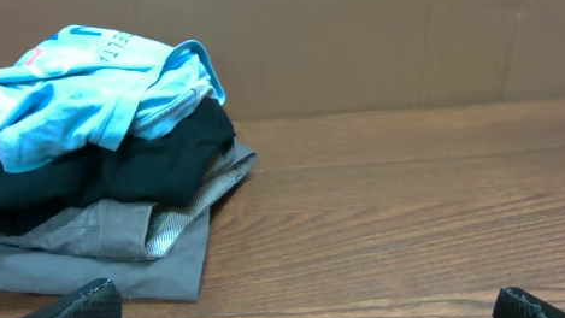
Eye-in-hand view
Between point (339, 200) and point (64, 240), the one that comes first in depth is point (64, 240).
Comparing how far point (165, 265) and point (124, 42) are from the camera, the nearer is point (165, 265).
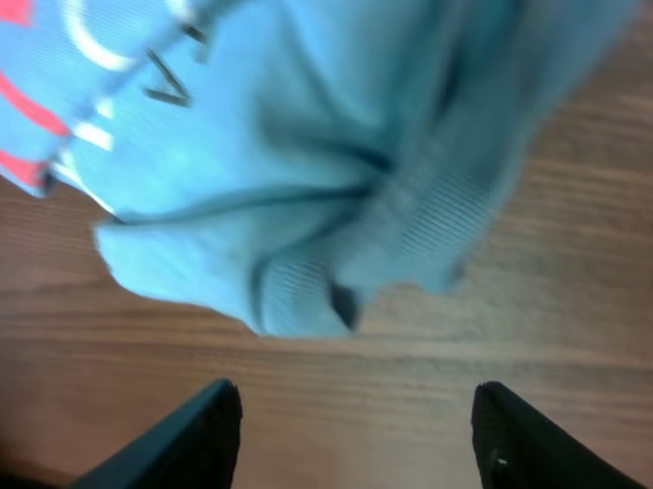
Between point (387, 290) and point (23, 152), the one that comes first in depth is point (23, 152).
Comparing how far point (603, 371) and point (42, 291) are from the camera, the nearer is point (603, 371).
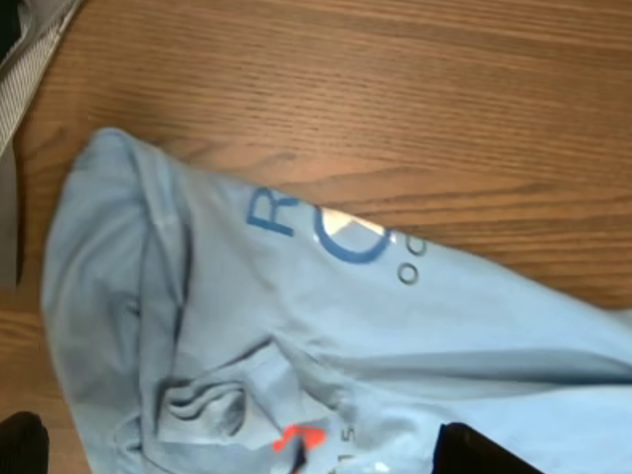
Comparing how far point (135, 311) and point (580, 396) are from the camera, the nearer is point (135, 311).
